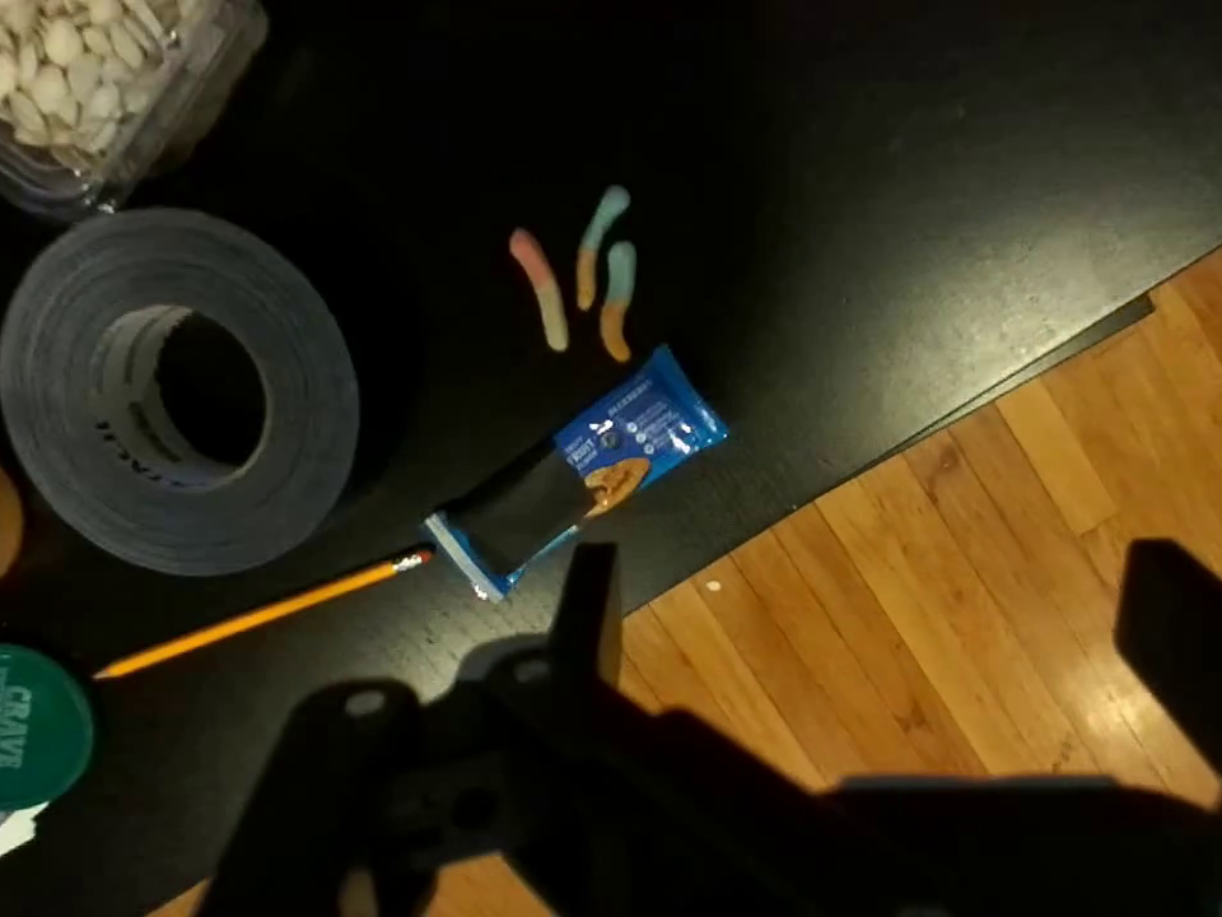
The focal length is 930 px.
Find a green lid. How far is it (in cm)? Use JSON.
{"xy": [0, 726], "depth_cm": 46.3}
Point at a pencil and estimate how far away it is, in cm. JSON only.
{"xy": [262, 615], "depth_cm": 45.7}
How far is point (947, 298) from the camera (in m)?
0.406
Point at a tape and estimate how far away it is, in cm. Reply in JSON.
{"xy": [306, 408], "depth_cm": 39.0}
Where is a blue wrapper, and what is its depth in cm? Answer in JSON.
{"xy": [643, 427], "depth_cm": 41.4}
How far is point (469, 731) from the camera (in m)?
0.111
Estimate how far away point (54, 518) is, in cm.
45.5
